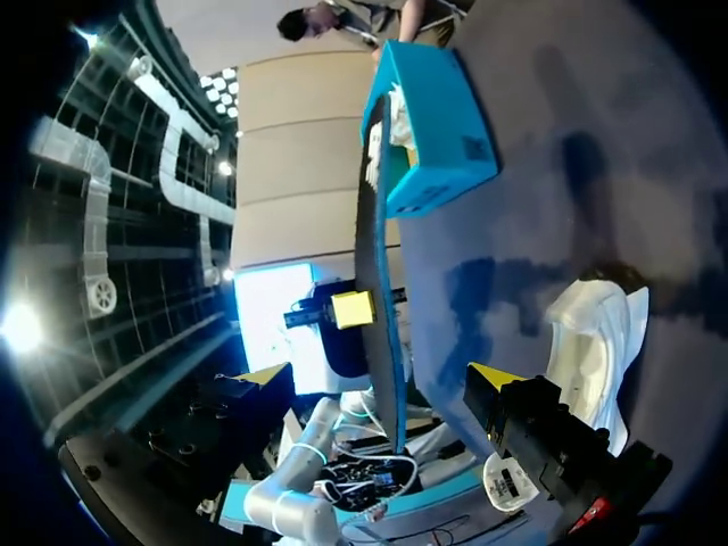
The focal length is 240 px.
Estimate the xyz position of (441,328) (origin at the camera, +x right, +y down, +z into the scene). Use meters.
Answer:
(0.170, 0.134, 0.640)

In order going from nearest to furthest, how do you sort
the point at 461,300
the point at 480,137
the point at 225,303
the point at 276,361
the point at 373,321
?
the point at 373,321
the point at 480,137
the point at 461,300
the point at 276,361
the point at 225,303

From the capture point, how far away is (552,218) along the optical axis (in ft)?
0.80

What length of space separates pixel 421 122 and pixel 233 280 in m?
1.86

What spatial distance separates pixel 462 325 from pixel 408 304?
1.284 feet

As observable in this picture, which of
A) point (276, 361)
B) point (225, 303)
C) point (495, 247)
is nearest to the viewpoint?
point (495, 247)

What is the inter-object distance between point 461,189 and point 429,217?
8.26 inches

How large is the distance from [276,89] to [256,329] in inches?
89.91

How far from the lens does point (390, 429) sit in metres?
0.15

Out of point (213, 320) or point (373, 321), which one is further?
point (213, 320)

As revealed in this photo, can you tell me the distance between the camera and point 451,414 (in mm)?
615

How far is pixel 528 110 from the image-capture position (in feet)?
0.72

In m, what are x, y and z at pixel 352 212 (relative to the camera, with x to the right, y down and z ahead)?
(-0.247, -0.588, 2.020)

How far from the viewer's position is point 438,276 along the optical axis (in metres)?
0.62

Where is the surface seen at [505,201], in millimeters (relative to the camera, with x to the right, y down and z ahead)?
(196, -122, 325)

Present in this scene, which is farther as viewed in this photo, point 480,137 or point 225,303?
point 225,303

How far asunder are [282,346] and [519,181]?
1.85m

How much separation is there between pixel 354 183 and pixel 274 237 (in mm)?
874

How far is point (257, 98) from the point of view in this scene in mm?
1655

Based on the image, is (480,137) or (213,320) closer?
(480,137)

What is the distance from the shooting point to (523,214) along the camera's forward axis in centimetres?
29.3

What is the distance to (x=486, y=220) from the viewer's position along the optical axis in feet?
1.26

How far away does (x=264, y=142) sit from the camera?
6.180ft
